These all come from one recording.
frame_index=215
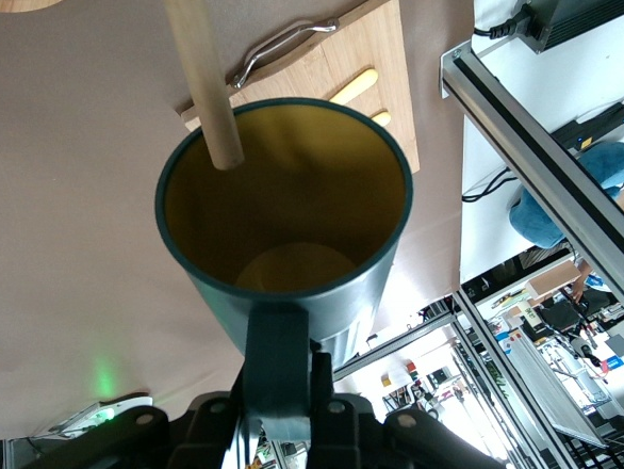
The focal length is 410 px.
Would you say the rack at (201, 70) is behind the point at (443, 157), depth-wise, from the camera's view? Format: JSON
{"answer": false}
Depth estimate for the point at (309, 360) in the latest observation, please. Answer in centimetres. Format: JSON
{"answer_cm": 11.2}
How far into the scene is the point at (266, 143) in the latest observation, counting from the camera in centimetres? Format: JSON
{"answer_cm": 16.1}
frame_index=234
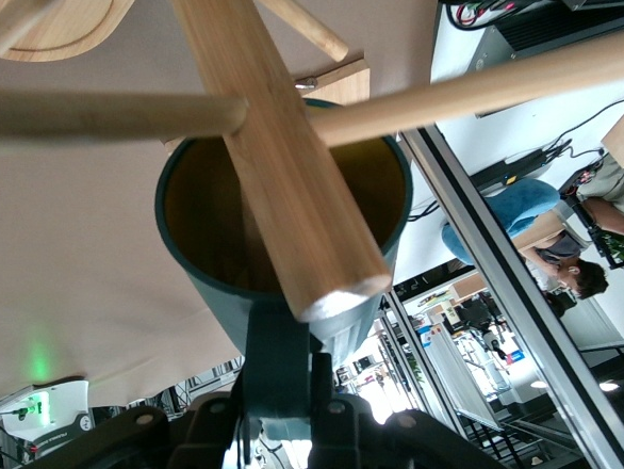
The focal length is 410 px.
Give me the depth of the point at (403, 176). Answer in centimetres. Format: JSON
{"answer_cm": 13.9}
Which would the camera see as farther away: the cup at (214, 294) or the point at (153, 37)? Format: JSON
{"answer": "point at (153, 37)"}
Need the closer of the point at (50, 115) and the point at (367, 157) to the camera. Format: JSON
{"answer": "point at (50, 115)"}
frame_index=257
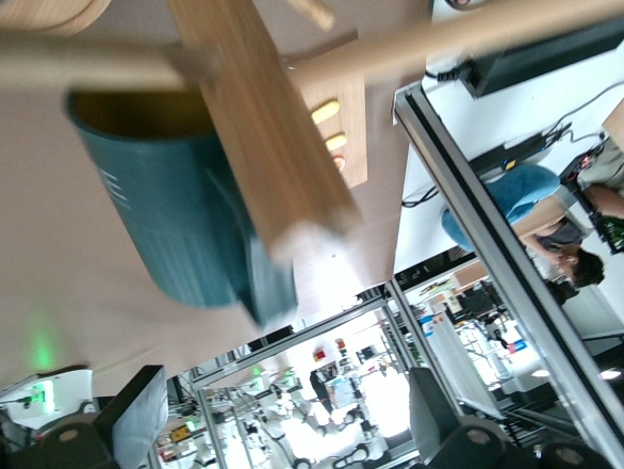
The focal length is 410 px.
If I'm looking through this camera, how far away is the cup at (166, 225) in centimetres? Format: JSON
{"answer_cm": 13.4}
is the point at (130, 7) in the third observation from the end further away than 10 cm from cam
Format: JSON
{"answer": true}
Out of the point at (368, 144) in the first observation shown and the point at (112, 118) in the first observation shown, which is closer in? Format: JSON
{"answer": "point at (368, 144) in the first observation shown"}
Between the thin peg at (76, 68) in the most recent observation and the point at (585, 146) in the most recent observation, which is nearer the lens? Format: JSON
{"answer": "thin peg at (76, 68) in the most recent observation"}
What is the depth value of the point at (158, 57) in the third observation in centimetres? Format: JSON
{"answer_cm": 9.4}
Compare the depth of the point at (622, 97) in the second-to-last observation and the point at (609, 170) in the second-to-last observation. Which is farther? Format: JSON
{"answer": "point at (609, 170) in the second-to-last observation"}
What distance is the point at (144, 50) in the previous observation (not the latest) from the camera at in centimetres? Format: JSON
{"answer_cm": 34.6}
